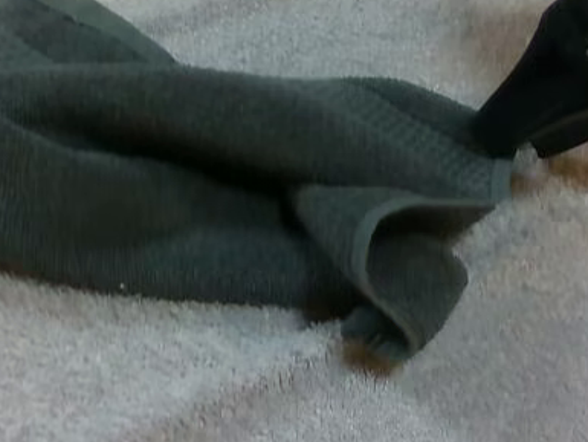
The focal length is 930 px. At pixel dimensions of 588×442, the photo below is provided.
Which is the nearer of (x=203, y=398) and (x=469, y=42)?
(x=203, y=398)

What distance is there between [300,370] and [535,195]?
15.9cm

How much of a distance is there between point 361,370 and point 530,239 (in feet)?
0.381

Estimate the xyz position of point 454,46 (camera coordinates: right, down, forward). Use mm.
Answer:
(81, -88, 473)

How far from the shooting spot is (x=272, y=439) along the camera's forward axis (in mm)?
335

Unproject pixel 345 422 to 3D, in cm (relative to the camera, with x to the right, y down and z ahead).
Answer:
(1.9, 7.6, 34.7)

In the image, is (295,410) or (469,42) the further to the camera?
(469,42)

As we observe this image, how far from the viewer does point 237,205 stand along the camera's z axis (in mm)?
372

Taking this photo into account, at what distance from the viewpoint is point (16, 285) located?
33.8 centimetres

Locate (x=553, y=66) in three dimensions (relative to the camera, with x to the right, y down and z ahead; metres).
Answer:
(0.105, -0.062, 0.374)

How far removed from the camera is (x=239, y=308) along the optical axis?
1.180 ft

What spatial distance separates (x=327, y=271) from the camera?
370mm

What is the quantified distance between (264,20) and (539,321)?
0.614ft

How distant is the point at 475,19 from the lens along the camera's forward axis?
49.0 cm

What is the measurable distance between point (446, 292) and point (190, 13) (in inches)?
6.74

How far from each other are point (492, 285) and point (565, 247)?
5.0cm

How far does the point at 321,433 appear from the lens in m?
0.341

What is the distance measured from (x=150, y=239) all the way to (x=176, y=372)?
0.168 ft

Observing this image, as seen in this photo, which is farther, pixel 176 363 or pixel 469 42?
pixel 469 42

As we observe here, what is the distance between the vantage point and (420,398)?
0.361 m

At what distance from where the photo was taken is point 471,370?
0.375 m
